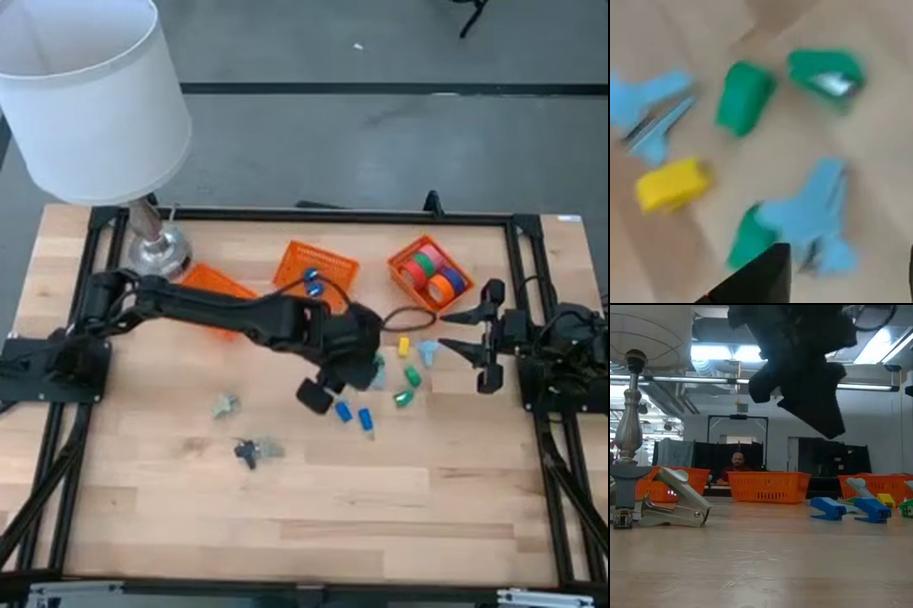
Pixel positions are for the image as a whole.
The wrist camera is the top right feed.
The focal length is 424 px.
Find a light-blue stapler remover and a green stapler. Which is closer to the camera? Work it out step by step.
Light-blue stapler remover: at (813, 210), depth: about 17.9 cm
Green stapler: at (817, 68), depth: about 20.9 cm
Depths: 17.9 < 20.9
Answer: light-blue stapler remover
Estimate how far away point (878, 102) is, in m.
0.21
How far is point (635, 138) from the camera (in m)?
0.25
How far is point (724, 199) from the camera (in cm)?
23.8
